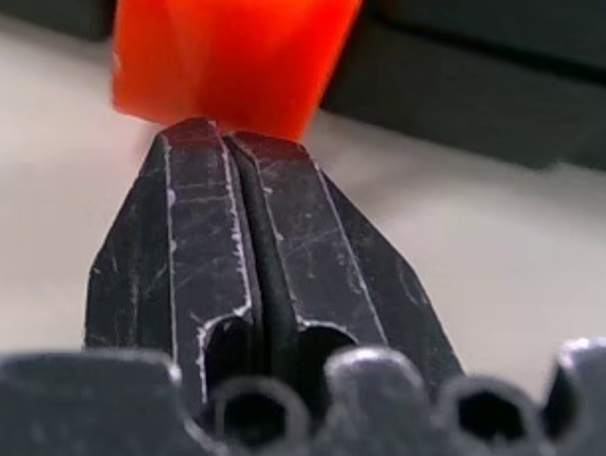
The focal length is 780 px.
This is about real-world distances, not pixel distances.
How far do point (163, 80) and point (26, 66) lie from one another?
3.5 centimetres

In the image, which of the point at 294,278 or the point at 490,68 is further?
the point at 490,68

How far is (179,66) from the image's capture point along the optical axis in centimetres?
9.2

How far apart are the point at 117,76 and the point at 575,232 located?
0.07m

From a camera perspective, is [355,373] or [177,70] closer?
[355,373]

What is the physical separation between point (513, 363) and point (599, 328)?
0.01 m

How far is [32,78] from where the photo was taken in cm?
11.7

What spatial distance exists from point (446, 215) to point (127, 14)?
0.188 ft

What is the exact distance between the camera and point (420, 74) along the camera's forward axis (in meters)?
0.11

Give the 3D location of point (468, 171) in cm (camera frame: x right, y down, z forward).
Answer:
(2.5, -0.9, 12.7)

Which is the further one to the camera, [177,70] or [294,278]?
[177,70]

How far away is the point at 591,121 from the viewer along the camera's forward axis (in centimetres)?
11.4

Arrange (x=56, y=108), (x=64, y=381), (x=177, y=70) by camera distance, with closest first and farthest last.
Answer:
(x=64, y=381) → (x=177, y=70) → (x=56, y=108)

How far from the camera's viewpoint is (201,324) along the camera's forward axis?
6.2cm

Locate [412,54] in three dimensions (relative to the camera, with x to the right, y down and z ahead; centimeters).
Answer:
(1.5, -2.4, 10.8)

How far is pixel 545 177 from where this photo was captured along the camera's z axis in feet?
0.43

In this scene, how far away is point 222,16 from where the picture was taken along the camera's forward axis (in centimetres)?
8.8

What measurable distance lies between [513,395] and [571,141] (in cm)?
6.8

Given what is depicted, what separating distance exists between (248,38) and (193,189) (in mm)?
22

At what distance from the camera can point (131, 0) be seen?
8.9cm

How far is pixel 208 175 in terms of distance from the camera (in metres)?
0.08

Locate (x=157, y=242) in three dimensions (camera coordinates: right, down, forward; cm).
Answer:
(-1.3, 0.1, 7.0)

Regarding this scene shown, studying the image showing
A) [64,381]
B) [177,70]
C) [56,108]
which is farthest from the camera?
[56,108]
